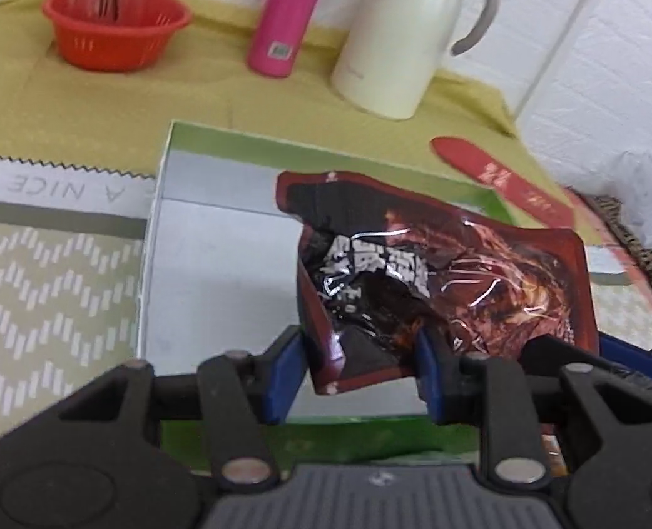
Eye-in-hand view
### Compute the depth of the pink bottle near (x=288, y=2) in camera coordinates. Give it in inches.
The camera is 20.0 inches from the pink bottle near (x=288, y=2).

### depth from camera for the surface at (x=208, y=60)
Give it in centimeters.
It's about 53.8 centimeters away.

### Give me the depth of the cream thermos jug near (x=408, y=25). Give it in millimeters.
The camera is 520 millimeters from the cream thermos jug near (x=408, y=25).

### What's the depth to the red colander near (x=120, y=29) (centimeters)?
It's 39.3 centimeters away.

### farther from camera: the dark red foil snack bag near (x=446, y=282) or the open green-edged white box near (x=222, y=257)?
The open green-edged white box is further away.

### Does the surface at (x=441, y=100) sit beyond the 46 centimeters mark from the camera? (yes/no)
yes

